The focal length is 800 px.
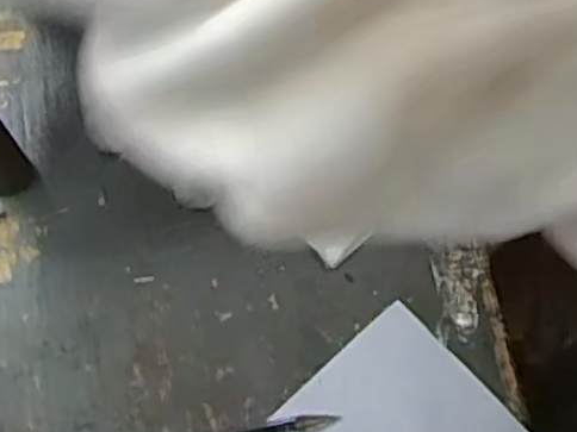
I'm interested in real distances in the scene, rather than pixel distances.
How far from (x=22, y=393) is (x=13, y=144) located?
11.8cm

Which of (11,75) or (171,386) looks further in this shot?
(11,75)

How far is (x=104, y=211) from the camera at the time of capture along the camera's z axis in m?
0.370

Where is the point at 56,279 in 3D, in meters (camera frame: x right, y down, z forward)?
(-0.105, 0.029, 0.361)

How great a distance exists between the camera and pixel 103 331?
35.6cm

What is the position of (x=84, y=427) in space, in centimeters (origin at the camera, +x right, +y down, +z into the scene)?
(-8.8, 9.2, 34.6)

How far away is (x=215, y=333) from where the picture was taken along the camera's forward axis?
35.1cm

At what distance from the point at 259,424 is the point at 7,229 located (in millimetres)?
146

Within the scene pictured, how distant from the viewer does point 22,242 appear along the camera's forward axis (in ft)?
1.197

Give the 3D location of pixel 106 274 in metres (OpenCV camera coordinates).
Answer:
(-0.083, 0.027, 0.362)

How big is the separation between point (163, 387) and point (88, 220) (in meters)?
0.085

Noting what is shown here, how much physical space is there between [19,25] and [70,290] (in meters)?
0.145

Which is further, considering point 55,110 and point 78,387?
point 55,110

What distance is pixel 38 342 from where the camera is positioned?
35.4cm

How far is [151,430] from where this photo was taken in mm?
341

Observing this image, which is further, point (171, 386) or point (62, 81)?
point (62, 81)

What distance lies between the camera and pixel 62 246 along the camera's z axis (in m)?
0.365

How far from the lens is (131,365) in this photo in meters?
0.351

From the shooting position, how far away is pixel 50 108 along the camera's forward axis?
0.388 m

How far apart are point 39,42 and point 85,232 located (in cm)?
10.8

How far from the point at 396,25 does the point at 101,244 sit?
0.303m
